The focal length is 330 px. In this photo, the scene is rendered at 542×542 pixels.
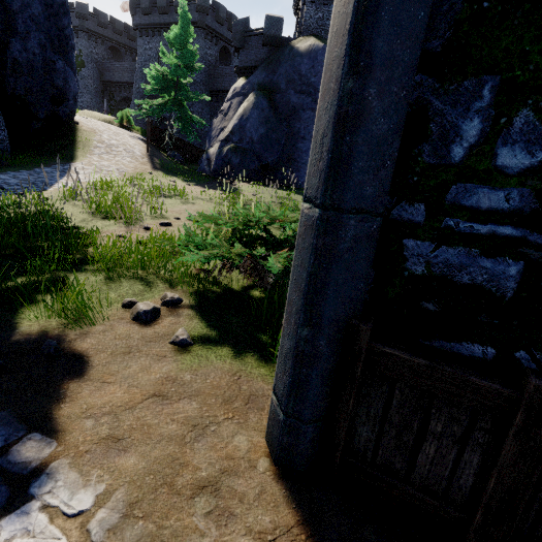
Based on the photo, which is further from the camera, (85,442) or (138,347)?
(138,347)

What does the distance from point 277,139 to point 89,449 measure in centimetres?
2100

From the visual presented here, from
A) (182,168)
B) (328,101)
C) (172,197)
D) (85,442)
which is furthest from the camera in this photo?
(182,168)

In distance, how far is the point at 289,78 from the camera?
2173 cm

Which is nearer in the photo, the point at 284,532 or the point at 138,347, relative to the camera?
the point at 284,532

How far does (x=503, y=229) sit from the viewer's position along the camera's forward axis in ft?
5.23

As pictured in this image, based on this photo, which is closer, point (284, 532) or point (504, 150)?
point (504, 150)

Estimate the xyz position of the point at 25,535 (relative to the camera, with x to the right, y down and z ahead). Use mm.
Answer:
(-1248, 1334, 1800)

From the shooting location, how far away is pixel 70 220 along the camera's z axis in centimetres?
738

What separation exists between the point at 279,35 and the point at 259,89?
4.68 m

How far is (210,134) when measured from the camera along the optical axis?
79.5 feet

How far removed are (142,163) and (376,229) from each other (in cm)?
1895

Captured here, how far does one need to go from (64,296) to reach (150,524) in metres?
2.51

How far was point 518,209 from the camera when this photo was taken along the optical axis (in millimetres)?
1546

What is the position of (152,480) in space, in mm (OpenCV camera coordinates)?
(-730, 1281, 2145)

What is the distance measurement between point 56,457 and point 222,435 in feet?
3.46

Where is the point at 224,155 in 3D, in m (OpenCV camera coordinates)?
(-3.04, -7.62, 21.17)

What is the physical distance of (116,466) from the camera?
7.22 feet

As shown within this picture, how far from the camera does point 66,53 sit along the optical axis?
1738cm

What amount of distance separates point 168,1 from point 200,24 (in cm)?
507

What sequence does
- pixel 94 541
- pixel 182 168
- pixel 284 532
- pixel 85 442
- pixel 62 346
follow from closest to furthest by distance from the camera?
1. pixel 94 541
2. pixel 284 532
3. pixel 85 442
4. pixel 62 346
5. pixel 182 168

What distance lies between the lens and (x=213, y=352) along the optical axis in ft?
11.4

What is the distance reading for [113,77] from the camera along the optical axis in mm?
45969
